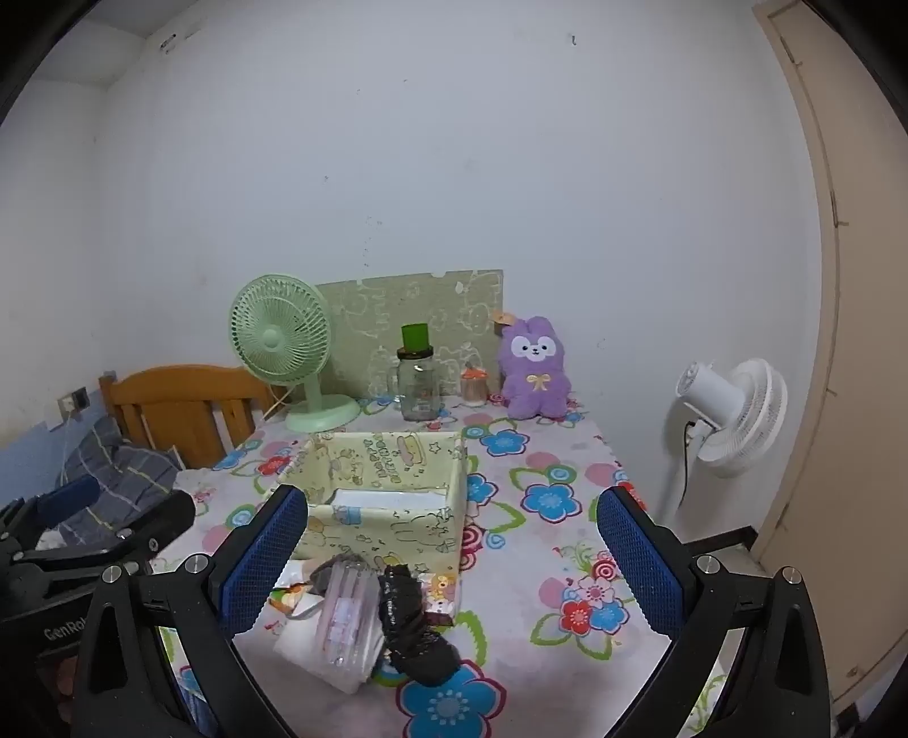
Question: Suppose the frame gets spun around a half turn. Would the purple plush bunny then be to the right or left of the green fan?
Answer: Left

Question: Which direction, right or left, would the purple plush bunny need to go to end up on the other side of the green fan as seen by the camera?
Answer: Left

